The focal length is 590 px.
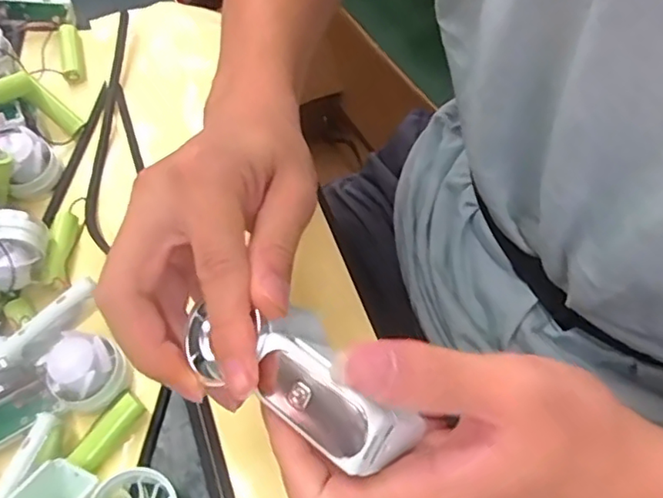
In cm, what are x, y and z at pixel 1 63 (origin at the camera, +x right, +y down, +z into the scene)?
(-22.1, -12.4, 39.9)

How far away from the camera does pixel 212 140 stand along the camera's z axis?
24.7 centimetres

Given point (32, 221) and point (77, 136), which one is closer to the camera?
point (32, 221)

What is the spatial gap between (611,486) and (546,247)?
0.192m

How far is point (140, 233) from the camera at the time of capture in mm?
236

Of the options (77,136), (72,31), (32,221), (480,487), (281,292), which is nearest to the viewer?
(480,487)

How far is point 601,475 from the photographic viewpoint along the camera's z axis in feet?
0.662

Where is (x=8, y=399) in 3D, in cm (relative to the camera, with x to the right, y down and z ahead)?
(-17.5, 8.1, 32.2)

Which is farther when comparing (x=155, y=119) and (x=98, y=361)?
(x=155, y=119)

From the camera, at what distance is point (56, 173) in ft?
1.273

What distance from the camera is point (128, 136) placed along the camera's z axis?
41.4 cm

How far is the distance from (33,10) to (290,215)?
1.067 feet

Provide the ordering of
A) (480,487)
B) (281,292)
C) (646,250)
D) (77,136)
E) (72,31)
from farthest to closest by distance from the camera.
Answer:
(72,31) > (77,136) > (646,250) > (281,292) > (480,487)

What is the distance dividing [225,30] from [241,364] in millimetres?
216

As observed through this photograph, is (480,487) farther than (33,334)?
No

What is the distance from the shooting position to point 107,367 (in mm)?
314

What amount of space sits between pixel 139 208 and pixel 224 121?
2.42 inches

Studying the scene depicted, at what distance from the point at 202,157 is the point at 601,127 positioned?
0.186 m

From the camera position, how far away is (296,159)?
26.2cm

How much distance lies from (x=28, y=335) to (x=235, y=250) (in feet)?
0.500

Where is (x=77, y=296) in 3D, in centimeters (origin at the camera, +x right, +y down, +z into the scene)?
(-13.3, 2.5, 31.1)

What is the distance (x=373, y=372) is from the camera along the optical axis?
184mm

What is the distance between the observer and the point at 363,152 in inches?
49.00
